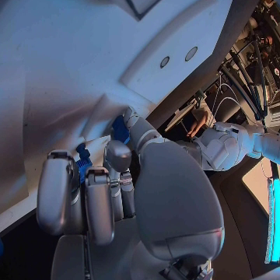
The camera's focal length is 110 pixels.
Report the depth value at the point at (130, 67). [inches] Approx. 3.4 inches.
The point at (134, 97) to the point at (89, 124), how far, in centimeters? Approx. 6.2 centimeters.
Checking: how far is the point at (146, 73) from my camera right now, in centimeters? Approx. 9.6 centimeters.
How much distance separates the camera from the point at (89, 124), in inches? Approx. 4.0 inches.
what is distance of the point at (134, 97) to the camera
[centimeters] Approx. 13.1 centimeters.
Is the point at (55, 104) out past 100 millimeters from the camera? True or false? False.
